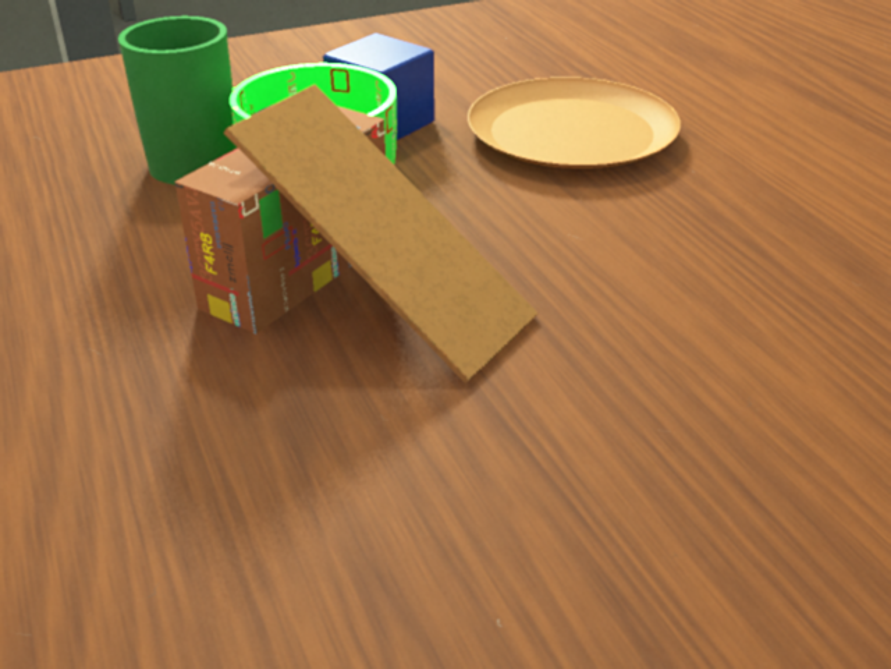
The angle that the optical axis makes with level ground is 36 deg.
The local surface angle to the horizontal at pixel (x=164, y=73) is 89 deg.
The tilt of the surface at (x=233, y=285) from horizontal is 90 deg.
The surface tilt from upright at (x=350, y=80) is 0 deg.
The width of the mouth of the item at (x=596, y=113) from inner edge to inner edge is 15 centimeters.
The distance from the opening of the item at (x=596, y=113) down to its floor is 1 centimeter.
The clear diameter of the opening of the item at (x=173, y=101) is 6 centimeters.
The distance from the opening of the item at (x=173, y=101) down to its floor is 8 centimeters.
